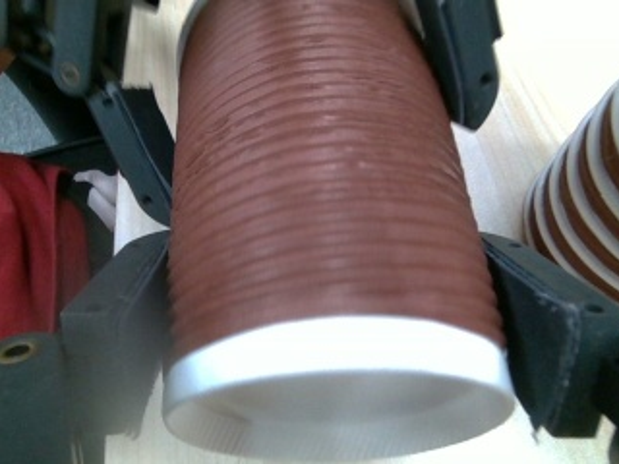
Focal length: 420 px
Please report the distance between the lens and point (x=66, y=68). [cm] 9.8 cm
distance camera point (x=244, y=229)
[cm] 6.3 cm
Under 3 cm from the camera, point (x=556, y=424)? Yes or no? No
